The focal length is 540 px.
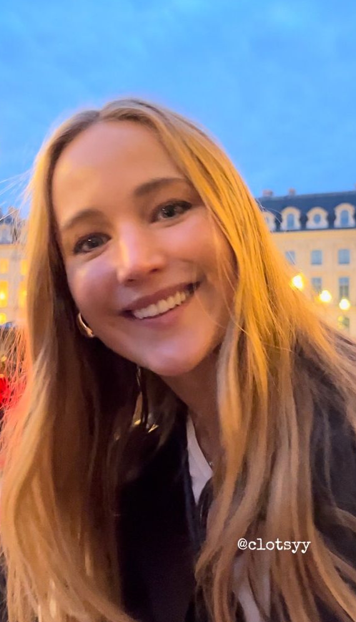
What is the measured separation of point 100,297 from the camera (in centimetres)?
100

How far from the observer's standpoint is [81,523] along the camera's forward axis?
110 cm

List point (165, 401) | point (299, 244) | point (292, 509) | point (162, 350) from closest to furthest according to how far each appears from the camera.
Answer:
point (292, 509) → point (162, 350) → point (165, 401) → point (299, 244)

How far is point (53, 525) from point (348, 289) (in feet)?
107

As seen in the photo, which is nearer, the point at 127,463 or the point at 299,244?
the point at 127,463

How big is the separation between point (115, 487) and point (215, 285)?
1.56ft

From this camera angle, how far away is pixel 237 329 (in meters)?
0.94

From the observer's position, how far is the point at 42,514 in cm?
106

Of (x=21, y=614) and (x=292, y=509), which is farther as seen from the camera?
(x=21, y=614)

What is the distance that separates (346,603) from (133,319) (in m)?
0.56

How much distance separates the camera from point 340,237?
34.1 meters

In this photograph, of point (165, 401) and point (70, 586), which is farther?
point (165, 401)

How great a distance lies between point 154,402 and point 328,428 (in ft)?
1.62

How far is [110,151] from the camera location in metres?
0.96

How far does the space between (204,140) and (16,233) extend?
48 centimetres

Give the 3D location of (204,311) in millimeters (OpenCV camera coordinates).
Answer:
(47, 1, 970)

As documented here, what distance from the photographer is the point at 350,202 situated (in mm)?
36032

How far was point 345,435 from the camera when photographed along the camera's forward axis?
32.6 inches

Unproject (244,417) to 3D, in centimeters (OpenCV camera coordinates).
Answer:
(11, 18, 91)

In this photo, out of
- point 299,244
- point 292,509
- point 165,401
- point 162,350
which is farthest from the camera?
point 299,244

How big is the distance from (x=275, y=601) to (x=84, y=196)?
0.74 meters

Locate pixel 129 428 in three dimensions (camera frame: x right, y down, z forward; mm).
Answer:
(-108, 262, 1205)

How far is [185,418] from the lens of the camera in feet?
3.83
